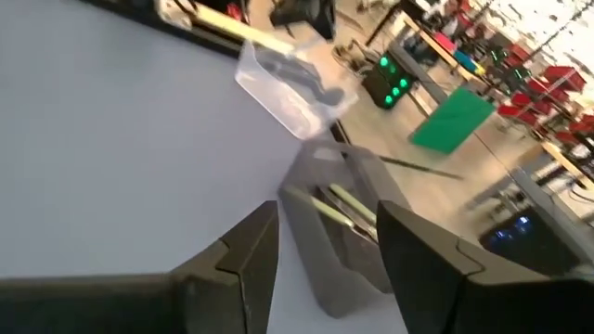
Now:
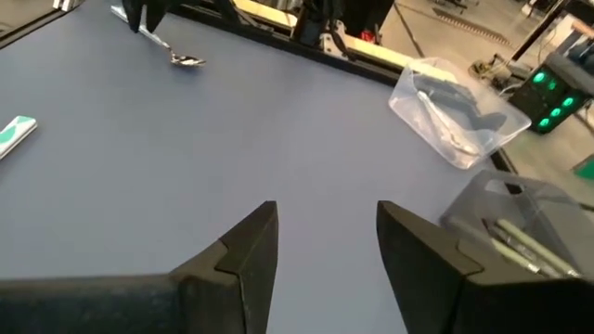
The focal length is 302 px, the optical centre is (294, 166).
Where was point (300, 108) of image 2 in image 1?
[126, 79]
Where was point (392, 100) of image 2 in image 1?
[237, 73]
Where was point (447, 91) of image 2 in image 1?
[294, 67]
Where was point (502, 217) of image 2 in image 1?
[333, 182]
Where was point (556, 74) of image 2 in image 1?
[395, 60]
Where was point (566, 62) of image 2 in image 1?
[402, 50]
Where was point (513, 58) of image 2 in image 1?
[366, 44]
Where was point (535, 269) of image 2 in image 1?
[351, 223]
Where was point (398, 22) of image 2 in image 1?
[268, 0]
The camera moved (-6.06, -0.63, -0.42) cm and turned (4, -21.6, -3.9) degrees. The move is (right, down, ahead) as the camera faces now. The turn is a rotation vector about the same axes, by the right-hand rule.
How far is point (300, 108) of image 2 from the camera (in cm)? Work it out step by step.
Same point in image 1: (126, 79)
Lens distortion: small
Without the rotation = (126, 79) rotated by (-4, 21.6, 3.9) degrees = (260, 104)
Parallax in x = 260 - 300 = -40 px
Pixels from centre = 260 - 294 = -34 px
Depth = (focal length * move right - pixels from centre * move ahead) / parallax = (302 * (-6.06) - (-34) * (-0.42)) / (-40) = (-1830.12 - 14.28) / (-40) = -1844.4 / (-40) = 46.1 cm
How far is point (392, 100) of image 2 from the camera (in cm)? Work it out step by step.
Same point in image 1: (237, 73)
Lens distortion: small
Without the rotation = (237, 73) rotated by (-4, 21.6, 3.9) degrees = (358, 96)
Parallax in x = 358 - 392 = -34 px
Pixels from centre = 358 - 294 = 64 px
Depth = (focal length * move right - pixels from centre * move ahead) / parallax = (302 * (-6.06) - 64 * (-0.42)) / (-34) = (-1830.12 - (-26.88)) / (-34) = -1803.24 / (-34) = 53.0 cm
